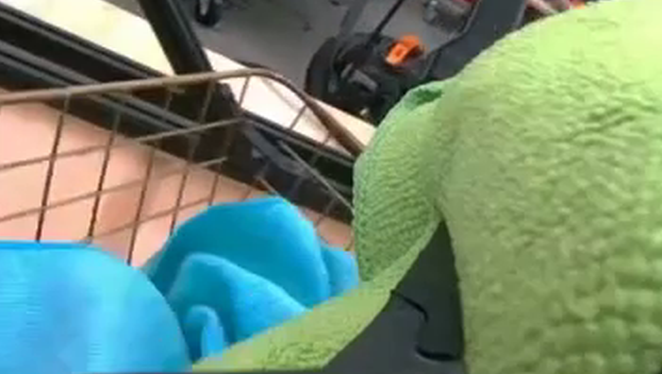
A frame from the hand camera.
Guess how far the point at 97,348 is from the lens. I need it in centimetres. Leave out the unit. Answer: 26.3
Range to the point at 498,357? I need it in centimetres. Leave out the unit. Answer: 6.0
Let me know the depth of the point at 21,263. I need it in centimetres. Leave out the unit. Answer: 28.5
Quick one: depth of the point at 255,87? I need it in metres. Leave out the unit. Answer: 0.602
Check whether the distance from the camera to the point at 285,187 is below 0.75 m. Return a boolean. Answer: True
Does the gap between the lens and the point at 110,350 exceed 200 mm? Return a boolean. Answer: True
